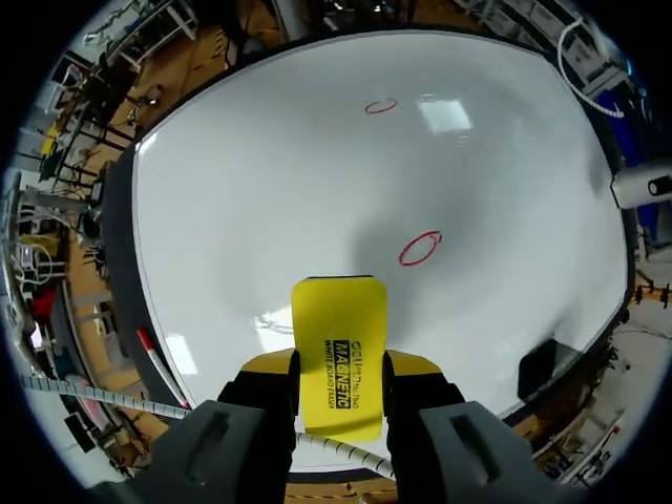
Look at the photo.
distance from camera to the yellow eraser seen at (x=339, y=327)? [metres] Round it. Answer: Its depth is about 0.11 m.
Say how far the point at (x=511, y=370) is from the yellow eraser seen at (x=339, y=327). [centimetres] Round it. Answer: Roughly 25 cm.
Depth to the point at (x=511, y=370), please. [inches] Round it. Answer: Roughly 7 in.
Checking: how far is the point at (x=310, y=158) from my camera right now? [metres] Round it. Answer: Roughly 0.20 m.
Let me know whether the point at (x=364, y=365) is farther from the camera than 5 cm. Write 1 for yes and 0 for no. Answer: 1
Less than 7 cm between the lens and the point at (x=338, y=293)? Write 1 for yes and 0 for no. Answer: 0
